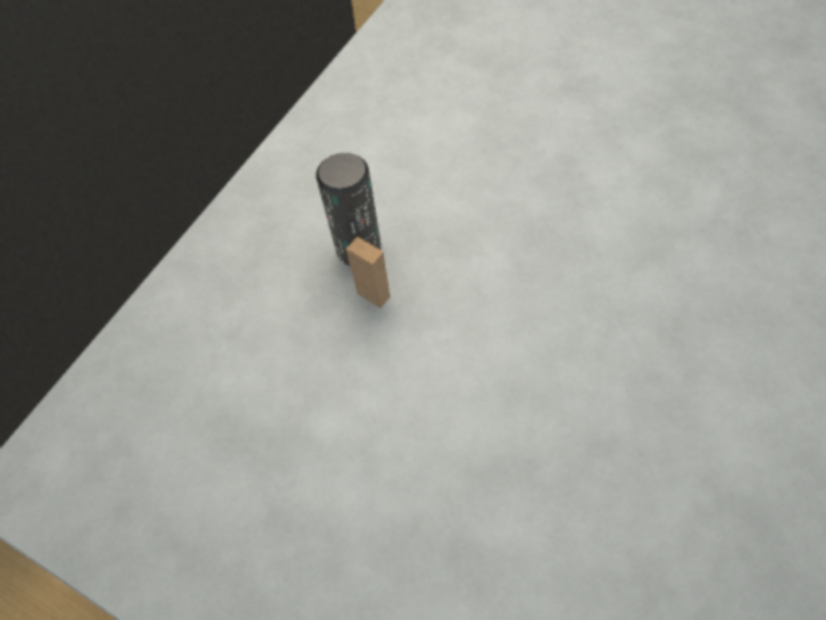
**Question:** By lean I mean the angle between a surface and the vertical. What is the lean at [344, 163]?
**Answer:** 90°.

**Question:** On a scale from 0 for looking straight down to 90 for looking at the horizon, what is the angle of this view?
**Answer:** 30°.

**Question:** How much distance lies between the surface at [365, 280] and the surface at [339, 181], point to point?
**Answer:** 4.2 inches.

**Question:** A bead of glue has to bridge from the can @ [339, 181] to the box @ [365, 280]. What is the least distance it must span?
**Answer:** 0.8 inches.

